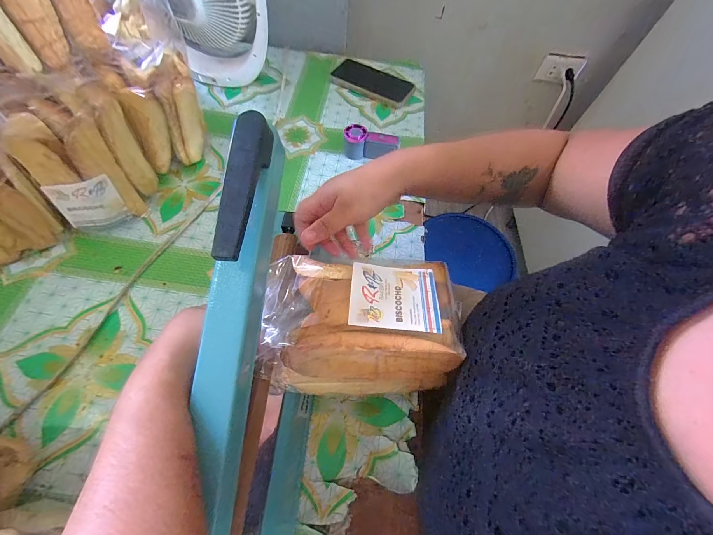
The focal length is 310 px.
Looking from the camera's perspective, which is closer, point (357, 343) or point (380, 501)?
point (357, 343)

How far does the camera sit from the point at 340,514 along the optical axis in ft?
0.989

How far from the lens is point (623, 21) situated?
0.791 metres

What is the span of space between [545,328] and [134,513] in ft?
0.812

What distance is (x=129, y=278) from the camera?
16.36 inches

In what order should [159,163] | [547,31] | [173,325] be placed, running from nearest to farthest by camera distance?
[173,325] < [159,163] < [547,31]

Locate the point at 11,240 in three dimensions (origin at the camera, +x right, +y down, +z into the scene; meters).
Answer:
(-0.431, -0.033, 0.390)

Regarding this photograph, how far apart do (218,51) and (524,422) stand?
710mm

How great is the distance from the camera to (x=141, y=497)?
0.478 feet

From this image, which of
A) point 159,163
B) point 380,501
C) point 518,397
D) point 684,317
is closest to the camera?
point 684,317

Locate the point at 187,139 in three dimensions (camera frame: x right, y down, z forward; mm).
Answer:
(-258, -195, 477)

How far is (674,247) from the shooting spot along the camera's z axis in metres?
0.175

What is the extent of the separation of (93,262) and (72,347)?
0.116 metres

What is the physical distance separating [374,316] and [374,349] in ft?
0.086

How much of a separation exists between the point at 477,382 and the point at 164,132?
0.499 meters

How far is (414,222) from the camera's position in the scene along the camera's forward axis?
479 millimetres

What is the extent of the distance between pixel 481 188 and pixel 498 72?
94.7 centimetres

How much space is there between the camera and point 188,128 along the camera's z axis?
46.6 centimetres

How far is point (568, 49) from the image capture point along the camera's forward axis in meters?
0.879

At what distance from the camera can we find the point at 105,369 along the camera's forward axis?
36.3cm

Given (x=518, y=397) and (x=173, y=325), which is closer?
(x=518, y=397)

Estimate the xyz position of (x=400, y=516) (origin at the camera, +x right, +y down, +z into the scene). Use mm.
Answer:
(43, 241, 302)

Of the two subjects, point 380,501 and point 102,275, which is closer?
point 380,501
